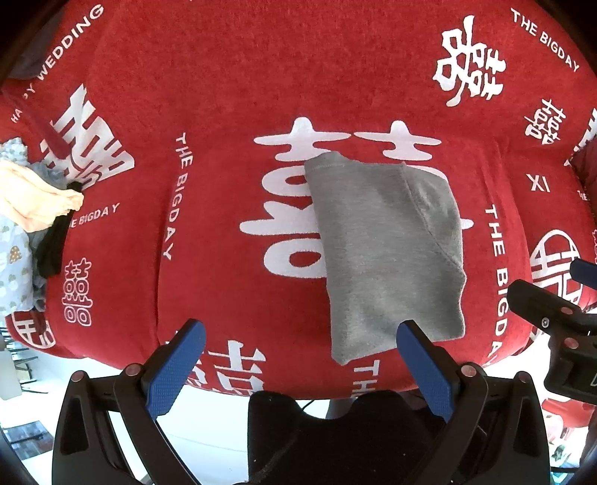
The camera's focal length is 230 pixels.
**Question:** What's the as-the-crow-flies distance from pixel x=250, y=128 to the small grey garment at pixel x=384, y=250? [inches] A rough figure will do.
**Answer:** 14

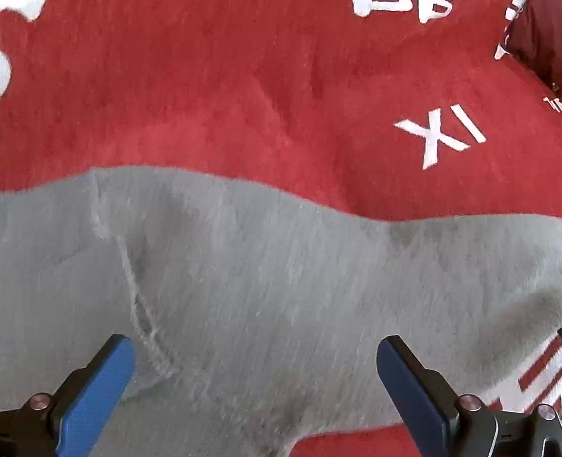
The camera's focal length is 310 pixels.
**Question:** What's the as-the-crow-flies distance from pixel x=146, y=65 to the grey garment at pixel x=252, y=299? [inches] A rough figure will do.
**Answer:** 7

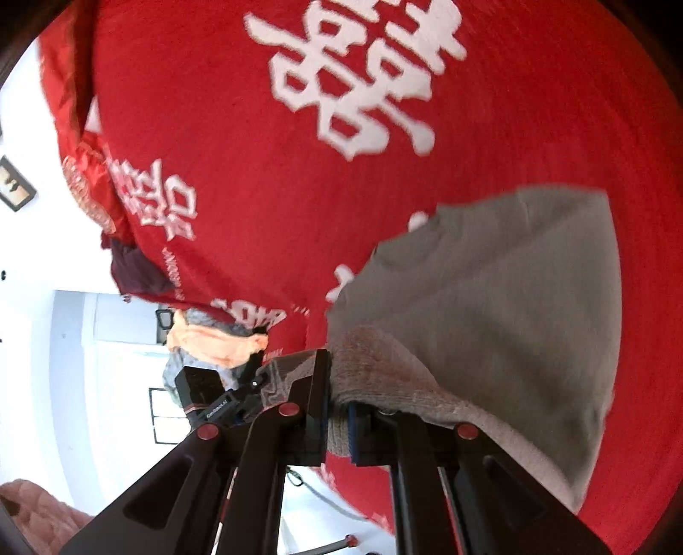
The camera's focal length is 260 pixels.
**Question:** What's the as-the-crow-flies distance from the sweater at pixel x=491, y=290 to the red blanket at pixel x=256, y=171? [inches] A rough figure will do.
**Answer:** 12

